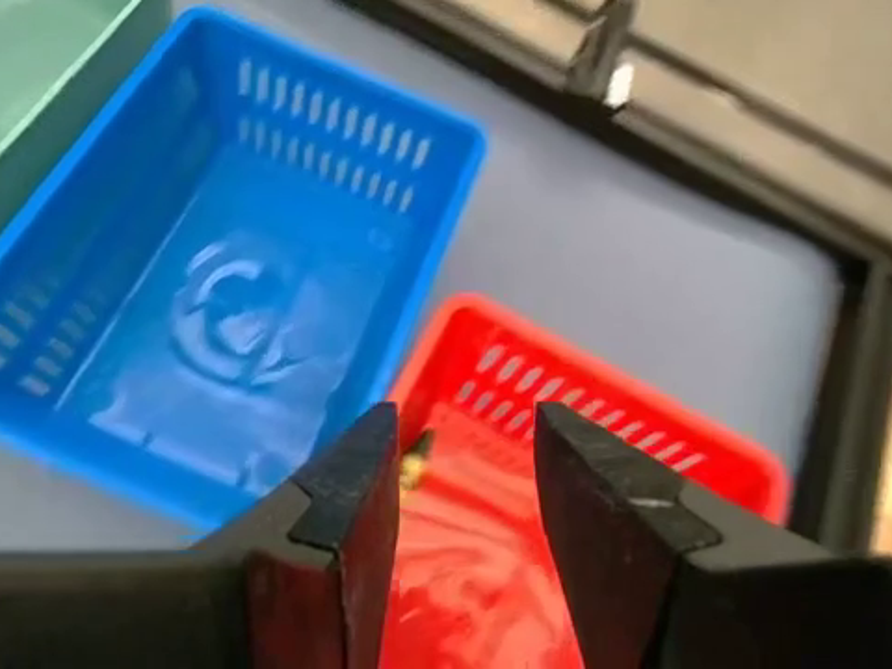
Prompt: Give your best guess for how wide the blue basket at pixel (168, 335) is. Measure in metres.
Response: Approx. 0.112 metres.

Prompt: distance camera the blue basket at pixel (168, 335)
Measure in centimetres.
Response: Approx. 21.6 centimetres.

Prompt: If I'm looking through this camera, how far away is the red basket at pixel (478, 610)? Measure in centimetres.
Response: Approx. 20.1 centimetres.

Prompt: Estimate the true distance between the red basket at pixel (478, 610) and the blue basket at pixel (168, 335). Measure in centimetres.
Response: Approx. 14.4 centimetres.

